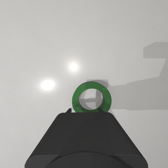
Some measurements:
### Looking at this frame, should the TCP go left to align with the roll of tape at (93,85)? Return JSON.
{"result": false}

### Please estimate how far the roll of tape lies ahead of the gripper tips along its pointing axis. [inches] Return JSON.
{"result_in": 0.7}

